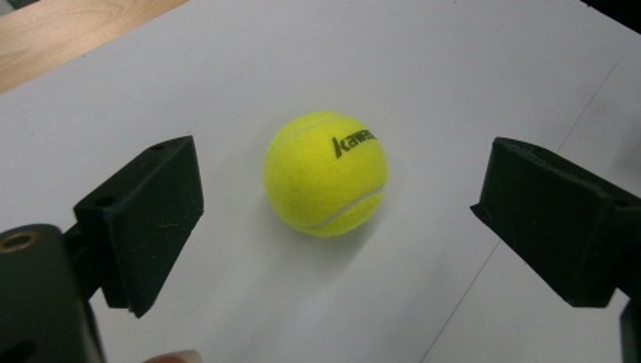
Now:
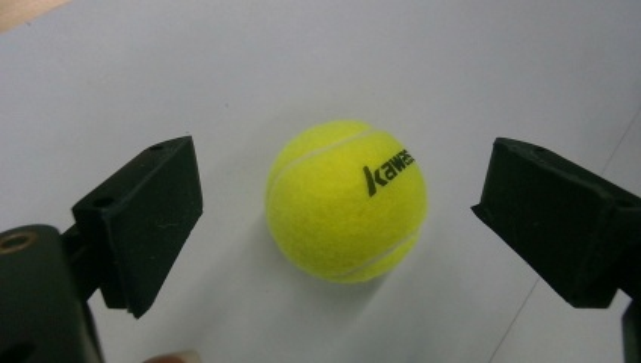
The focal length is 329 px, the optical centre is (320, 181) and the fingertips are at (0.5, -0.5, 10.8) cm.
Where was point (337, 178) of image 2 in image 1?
[313, 146]
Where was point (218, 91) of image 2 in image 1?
[226, 100]
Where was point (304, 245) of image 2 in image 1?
[291, 198]
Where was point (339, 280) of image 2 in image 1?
[320, 230]
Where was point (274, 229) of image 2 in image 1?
[269, 191]
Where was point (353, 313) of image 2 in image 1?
[337, 269]
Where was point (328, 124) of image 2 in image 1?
[309, 113]
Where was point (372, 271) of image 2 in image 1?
[345, 220]
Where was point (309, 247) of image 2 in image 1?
[294, 199]
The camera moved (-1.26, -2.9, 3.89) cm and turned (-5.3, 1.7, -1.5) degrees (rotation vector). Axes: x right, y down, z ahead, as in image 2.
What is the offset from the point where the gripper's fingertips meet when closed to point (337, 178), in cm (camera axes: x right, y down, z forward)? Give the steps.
In image 1: (313, 146)
Lens distortion: small
Without the rotation = (313, 146) rotated by (5.3, -1.7, 1.5) degrees = (304, 114)
Parallax in y = 114 - 178 = -64 px
Pixels from centre = 114 - 181 = -67 px
Depth = (focal length · move down - pixels from centre · move ahead) / parallax = (329 · (-2.9) - (-67) · 3.89) / (-64) = (-954.1 - (-260.63)) / (-64) = -693.47 / (-64) = 10.8 cm
Right of the camera = (x - centre x) · depth / focal length = (337 - 320) · 10.8 / 329 = 0.6 cm
Down from the camera = (y - centre y) · depth / focal length = (178 - 181) · 10.8 / 329 = -0.1 cm
Offset = (right, down, depth) - fingertips = (0.6, -0.1, 10.8) - (0.5, -0.5, 10.8) = (0.1, 0.4, 0.0) cm
Between the fingers? yes
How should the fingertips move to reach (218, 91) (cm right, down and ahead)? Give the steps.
In image 1: (226, 100)
Lens distortion: small
Without the rotation = (226, 100) rotated by (5.3, -1.7, 1.5) degrees = (215, 63)
Parallax in y = 63 - 91 = -28 px
Pixels from centre = 63 - 181 = -118 px
Depth = (focal length · move down - pixels from centre · move ahead) / parallax = (329 · (-2.9) - (-118) · 3.89) / (-28) = (-954.1 - (-459.02)) / (-28) = -495.08 / (-28) = 17.7 cm
Right of the camera = (x - centre x) · depth / focal length = (218 - 320) · 17.7 / 329 = -5.5 cm
Down from the camera = (y - centre y) · depth / focal length = (91 - 181) · 17.7 / 329 = -4.8 cm
Offset = (right, down, depth) - fingertips = (-5.5, -4.8, 17.7) - (0.5, -0.5, 10.8) = (-6.0, -4.3, 6.9) cm
Between the fingers? no
